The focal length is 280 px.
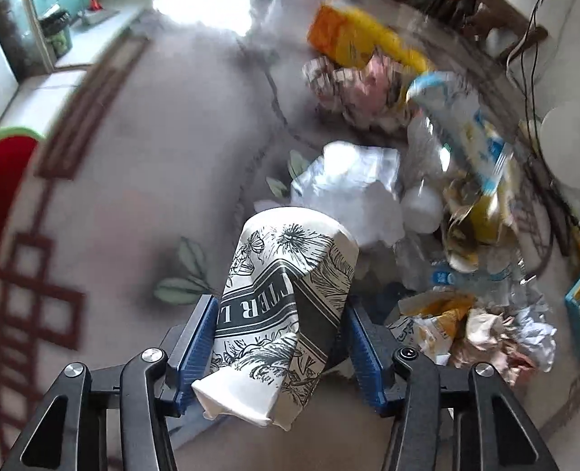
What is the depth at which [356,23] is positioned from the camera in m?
0.204

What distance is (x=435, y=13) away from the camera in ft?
2.389

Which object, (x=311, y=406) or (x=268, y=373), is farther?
(x=311, y=406)

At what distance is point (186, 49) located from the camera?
22.1 centimetres

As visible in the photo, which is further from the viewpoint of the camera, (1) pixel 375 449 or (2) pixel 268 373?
(1) pixel 375 449

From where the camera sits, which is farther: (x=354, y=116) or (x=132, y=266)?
(x=354, y=116)

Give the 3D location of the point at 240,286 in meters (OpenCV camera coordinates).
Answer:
(-0.019, 0.020, 0.106)

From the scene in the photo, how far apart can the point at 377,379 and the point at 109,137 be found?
0.729 ft

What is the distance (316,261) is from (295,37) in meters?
0.300

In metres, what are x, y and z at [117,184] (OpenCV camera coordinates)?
(-0.117, -0.034, 0.161)

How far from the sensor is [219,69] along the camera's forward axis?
0.722 feet

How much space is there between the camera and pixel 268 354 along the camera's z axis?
0.083 m

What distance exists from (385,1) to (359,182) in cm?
64.7

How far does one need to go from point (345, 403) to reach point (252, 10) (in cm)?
43.3

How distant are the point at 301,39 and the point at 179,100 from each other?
0.181 metres

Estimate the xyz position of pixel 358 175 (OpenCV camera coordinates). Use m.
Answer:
(0.034, -0.029, 0.132)

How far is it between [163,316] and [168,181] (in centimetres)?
8.9

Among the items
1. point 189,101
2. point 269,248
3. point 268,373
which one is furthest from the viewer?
point 189,101

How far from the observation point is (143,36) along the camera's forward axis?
0.215 meters

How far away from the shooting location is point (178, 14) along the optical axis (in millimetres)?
242

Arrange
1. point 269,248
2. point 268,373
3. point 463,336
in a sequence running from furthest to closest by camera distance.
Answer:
point 463,336 → point 269,248 → point 268,373

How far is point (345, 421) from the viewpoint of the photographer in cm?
15.0

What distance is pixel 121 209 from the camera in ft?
0.513
